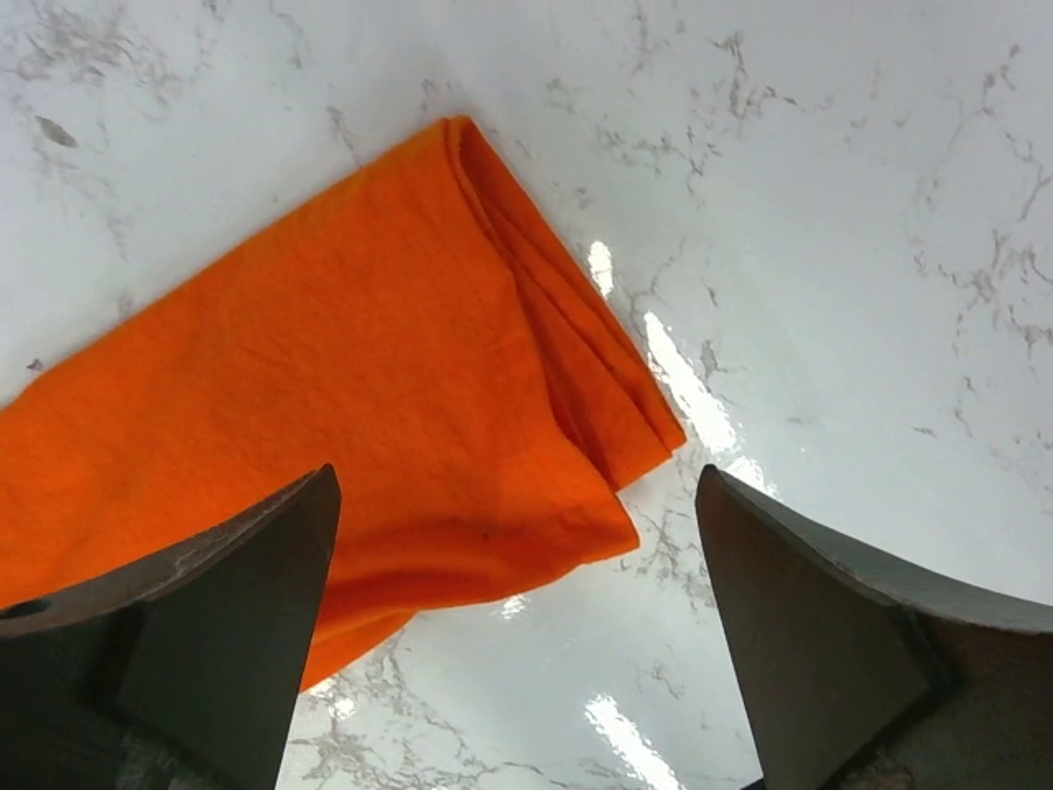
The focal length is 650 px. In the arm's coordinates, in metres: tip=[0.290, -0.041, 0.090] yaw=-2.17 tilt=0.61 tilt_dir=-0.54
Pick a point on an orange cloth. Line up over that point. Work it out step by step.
Orange cloth: pixel (407, 336)
Spot straight below the gripper: (526, 406)
Error right in the image ≈ -0.041 m
Error up in the image ≈ 0.021 m
Image right, in the arm's axes = (cos(yaw), sin(yaw)) = (cos(-2.17), sin(-2.17)) = (-0.564, -0.826)
Image up, in the arm's axes = (-sin(yaw), cos(yaw)) = (0.826, -0.564)
Move = error right * image right + error up * image up = -0.041 * (-0.564, -0.826) + 0.021 * (0.826, -0.564) = (0.040, 0.022) m
Target = tip + move = (0.290, -0.041) + (0.040, 0.022) = (0.330, -0.019) m
Length of the move = sqrt(0.040^2 + 0.022^2) = 0.046 m
Lined up to begin with (within 0.02 m)? 0.046 >= 0.02, so no
